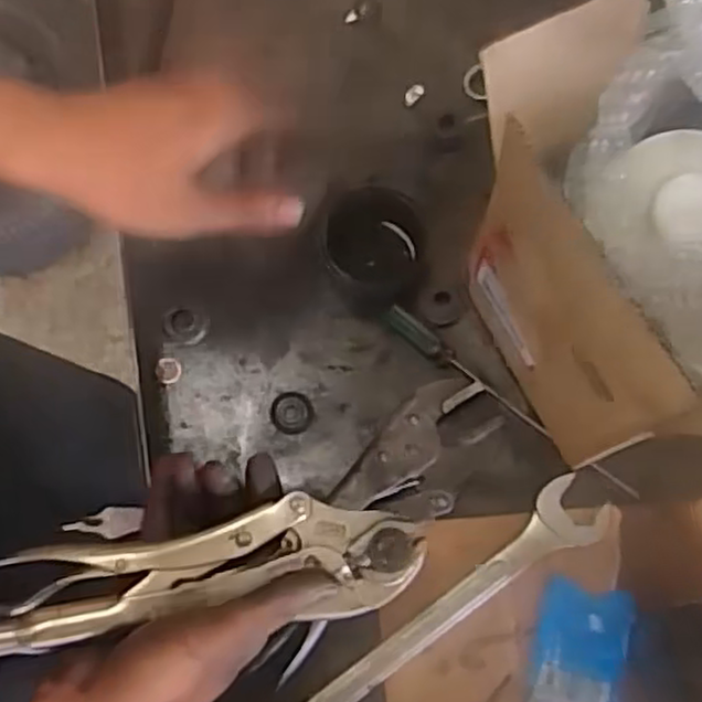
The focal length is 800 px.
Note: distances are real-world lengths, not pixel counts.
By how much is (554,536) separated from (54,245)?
3.920ft

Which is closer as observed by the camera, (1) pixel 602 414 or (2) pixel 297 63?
(1) pixel 602 414

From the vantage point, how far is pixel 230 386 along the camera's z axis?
51.7 centimetres

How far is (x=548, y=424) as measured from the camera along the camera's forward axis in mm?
484

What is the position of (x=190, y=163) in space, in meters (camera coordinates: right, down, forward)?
(-0.076, -0.089, 0.381)

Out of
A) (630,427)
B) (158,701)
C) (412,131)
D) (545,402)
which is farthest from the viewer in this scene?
(412,131)

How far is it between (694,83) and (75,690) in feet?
1.20

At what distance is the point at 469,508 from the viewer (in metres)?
0.49

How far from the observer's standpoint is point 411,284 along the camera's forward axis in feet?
1.73

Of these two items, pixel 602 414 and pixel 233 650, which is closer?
pixel 233 650

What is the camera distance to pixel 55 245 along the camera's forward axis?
1.44 metres

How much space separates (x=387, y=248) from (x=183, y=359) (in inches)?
5.98

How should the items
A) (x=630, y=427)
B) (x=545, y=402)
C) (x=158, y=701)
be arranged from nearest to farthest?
1. (x=158, y=701)
2. (x=630, y=427)
3. (x=545, y=402)

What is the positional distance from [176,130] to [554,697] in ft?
1.23

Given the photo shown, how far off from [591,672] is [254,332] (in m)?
0.29

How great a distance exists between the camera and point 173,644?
34.0 centimetres

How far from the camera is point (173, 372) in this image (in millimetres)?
517

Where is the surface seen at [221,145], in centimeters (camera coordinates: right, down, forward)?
(-6.2, -9.8, 38.4)

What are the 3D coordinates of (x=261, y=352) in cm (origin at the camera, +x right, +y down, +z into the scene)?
(-5.9, 0.1, 52.4)

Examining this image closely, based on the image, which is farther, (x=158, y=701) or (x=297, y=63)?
(x=297, y=63)

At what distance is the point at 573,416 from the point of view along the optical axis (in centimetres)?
44.7

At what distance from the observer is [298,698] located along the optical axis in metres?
0.47

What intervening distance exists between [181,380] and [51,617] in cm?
18.8
